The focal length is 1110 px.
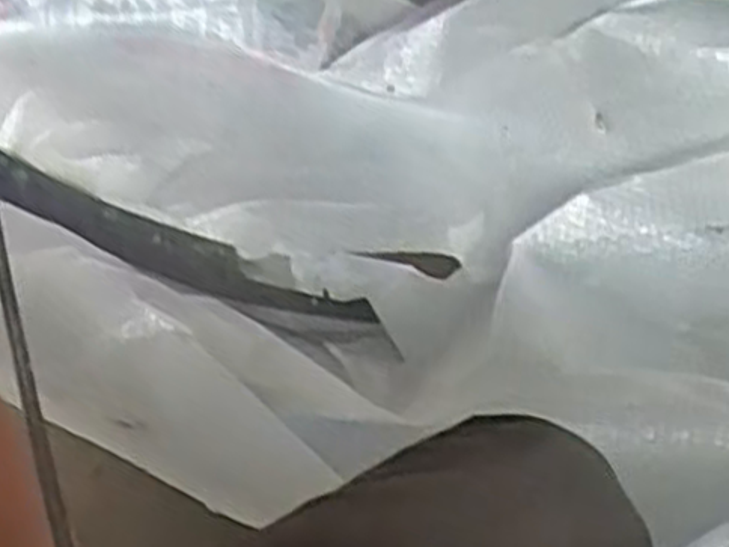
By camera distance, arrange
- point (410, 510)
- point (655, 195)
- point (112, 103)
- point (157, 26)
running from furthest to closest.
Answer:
point (157, 26)
point (112, 103)
point (655, 195)
point (410, 510)

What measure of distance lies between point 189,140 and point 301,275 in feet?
0.789

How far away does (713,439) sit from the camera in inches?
37.37

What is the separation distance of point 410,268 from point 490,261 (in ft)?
0.374

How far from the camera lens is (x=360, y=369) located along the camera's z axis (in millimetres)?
1001

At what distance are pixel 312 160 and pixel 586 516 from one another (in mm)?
729

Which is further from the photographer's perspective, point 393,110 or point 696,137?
point 393,110

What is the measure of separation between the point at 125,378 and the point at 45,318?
0.361 ft

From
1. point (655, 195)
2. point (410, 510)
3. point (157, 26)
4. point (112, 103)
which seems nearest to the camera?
point (410, 510)

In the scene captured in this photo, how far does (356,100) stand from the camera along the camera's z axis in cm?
124.9

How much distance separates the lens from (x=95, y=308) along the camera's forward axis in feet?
3.313

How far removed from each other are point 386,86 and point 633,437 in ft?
1.595

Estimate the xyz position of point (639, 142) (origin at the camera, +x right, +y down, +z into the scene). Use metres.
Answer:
(0.271, -0.129, 1.107)

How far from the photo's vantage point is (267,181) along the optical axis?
1129 millimetres

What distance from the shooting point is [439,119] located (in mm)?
1212

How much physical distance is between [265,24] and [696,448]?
68.7cm

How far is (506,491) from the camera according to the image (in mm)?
504

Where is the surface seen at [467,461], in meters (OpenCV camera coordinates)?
(0.047, 0.086, 0.509)

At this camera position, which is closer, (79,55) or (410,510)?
(410,510)

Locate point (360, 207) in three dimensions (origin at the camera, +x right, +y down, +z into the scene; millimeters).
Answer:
(-4, -64, 1081)

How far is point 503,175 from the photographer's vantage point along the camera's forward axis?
1.195 meters

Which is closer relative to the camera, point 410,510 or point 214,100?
point 410,510

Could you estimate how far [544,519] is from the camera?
49.6 centimetres
